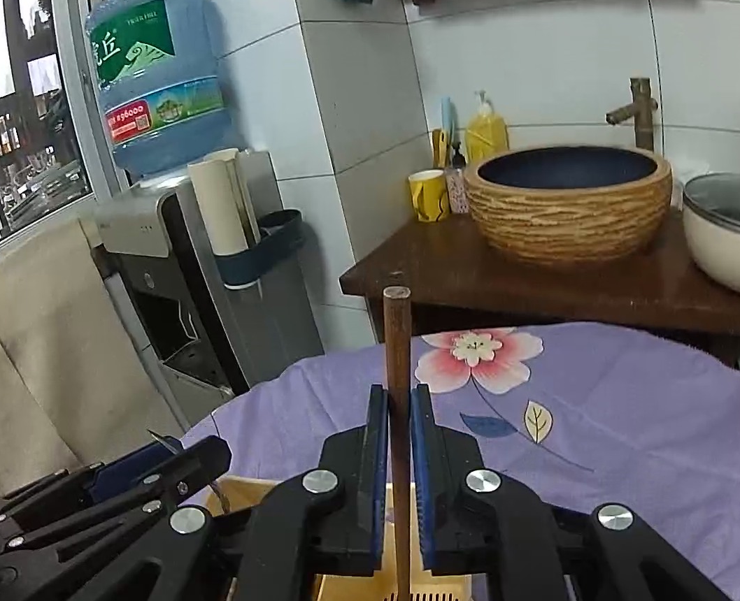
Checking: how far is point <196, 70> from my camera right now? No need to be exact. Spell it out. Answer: six hundred eighty-one millimetres
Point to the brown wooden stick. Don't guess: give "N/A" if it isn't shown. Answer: <397, 338>
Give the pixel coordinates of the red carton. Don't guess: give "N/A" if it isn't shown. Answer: N/A
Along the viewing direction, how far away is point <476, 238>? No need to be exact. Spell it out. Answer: eight hundred twenty-nine millimetres
